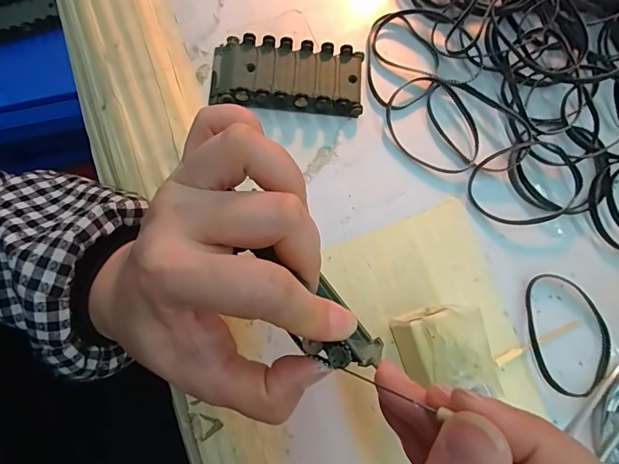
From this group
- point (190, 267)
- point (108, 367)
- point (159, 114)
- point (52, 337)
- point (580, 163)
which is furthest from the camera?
point (580, 163)

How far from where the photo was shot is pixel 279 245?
149mm

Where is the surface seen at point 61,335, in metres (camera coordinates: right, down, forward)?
(-0.115, 0.048, 0.181)

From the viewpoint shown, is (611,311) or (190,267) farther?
(611,311)

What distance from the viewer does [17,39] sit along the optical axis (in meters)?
0.43

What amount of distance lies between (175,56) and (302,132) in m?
0.10

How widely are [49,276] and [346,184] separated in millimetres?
174

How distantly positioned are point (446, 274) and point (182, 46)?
0.740 ft

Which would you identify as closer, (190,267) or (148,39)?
(190,267)

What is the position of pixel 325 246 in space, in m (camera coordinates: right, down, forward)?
(0.009, 0.009, 0.256)

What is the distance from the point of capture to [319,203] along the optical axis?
26.0cm

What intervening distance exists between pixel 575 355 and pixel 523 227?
8.0 centimetres

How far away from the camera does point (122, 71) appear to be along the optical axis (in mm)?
257

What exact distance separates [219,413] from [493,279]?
0.18 meters

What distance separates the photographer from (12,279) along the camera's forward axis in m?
0.21

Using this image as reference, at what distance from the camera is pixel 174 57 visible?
0.27m

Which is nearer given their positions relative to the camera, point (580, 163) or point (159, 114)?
point (159, 114)

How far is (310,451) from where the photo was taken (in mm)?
229

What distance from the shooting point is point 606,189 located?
0.28 metres

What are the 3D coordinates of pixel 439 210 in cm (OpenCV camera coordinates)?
(8.0, -1.4, 27.1)

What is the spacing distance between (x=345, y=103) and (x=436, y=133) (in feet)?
0.22

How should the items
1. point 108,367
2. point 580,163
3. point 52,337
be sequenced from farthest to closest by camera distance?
point 580,163
point 108,367
point 52,337

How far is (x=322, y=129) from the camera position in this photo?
0.27 m
